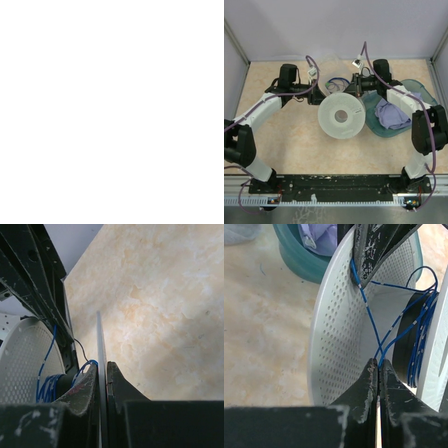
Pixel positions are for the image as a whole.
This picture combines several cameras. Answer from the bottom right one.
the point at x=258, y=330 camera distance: 0.341 metres
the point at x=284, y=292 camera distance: 0.372 metres
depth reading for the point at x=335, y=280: 0.146 metres
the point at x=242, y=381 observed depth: 0.315 metres
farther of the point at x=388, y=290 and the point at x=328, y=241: The point at x=328, y=241
